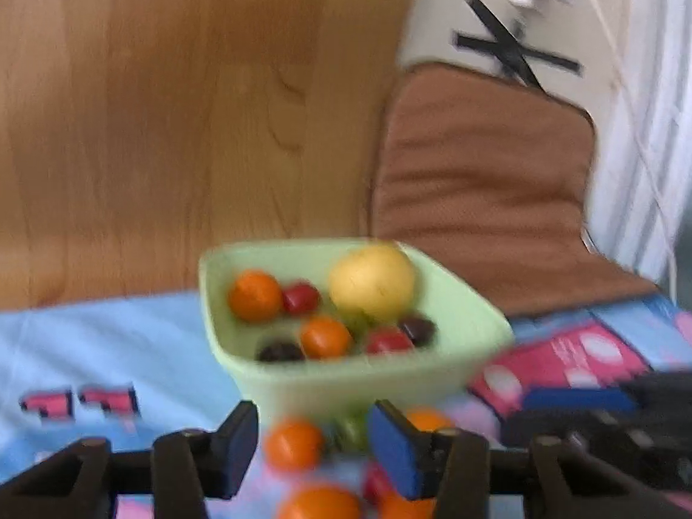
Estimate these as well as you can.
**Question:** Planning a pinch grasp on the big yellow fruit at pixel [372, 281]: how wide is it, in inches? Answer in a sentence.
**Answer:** The width across the big yellow fruit at pixel [372, 281] works out to 2.6 in.

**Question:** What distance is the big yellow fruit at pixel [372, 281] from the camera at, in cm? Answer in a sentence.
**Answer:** The big yellow fruit at pixel [372, 281] sits 31.1 cm from the camera.

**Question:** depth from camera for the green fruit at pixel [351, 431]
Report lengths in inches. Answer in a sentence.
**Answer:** Seen from the camera, the green fruit at pixel [351, 431] lies at a depth of 8.5 in.

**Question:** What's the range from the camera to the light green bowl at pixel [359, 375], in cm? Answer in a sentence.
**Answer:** The estimated depth of the light green bowl at pixel [359, 375] from the camera is 21.1 cm.

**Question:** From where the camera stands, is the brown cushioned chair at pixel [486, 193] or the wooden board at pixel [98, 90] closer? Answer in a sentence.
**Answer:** Of the brown cushioned chair at pixel [486, 193] and the wooden board at pixel [98, 90], the lower depth value goes to the wooden board.

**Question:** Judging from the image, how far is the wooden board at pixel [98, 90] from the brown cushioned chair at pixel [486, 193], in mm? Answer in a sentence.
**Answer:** The distance of the wooden board at pixel [98, 90] from the brown cushioned chair at pixel [486, 193] is about 425 mm.

